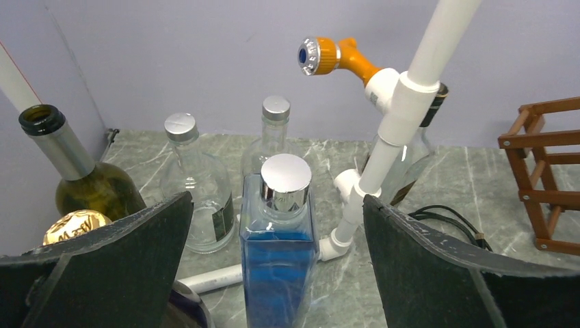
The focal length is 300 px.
<question>After exchanging the positions of the cap at (286, 173) and the white pipe at (15, 87), would the camera see the white pipe at (15, 87) as the more distant of the two?</question>
<answer>no</answer>
<question>A crop window is centered on the bottle at (278, 238). To re-center it on the white pipe at (15, 87), which way should it slide, left or right?</question>
<answer>left</answer>
<question>If an editor dragged the two together until they overlapped, respecting occlusion by depth, which of the cap at (286, 173) or the white pipe at (15, 87) would stay fully visible?</question>
<answer>the cap</answer>
<question>To widen the gap between the bottle at (278, 238) and the white pipe at (15, 87) by moving only the white pipe at (15, 87), should it be shoved right or left in the image?</question>
<answer>left</answer>
